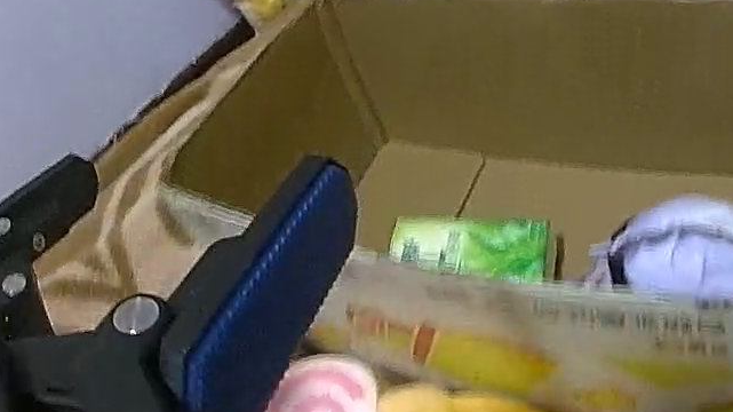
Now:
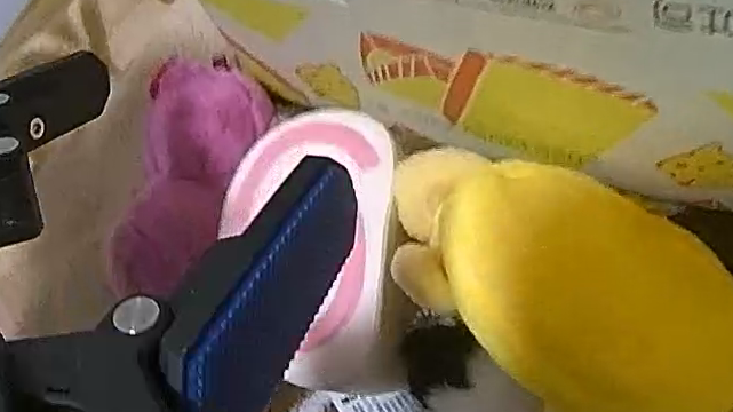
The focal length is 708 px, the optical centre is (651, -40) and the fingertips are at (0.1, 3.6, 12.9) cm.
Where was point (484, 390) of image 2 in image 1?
out of view
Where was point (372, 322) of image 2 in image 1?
out of view
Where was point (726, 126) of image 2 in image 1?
[613, 374]
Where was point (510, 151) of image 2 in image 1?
[465, 384]
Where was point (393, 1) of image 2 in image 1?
[365, 290]
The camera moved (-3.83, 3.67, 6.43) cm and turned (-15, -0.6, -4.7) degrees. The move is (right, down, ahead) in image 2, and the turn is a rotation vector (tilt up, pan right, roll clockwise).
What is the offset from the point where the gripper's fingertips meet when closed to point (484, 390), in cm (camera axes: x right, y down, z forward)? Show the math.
Match in image 1: out of view, so can't triangulate
Estimated depth ~ 14.4 cm
Right of the camera ~ -4.0 cm
Down from the camera ~ 10.4 cm
Offset = (right, down, depth) - fingertips = (-4.0, 10.4, 14.4) - (0.1, 3.6, 12.9) = (-4.1, 6.8, 1.5) cm
Would the fingertips close on that exact spot? no
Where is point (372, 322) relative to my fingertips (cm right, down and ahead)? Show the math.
Match in image 1: out of view, so can't triangulate
Estimated depth ~ 14.7 cm
Right of the camera ~ -6.8 cm
Down from the camera ~ 8.9 cm
Offset = (right, down, depth) - fingertips = (-6.8, 8.9, 14.7) - (0.1, 3.6, 12.9) = (-6.9, 5.3, 1.8) cm
Would the fingertips close on that exact spot? no
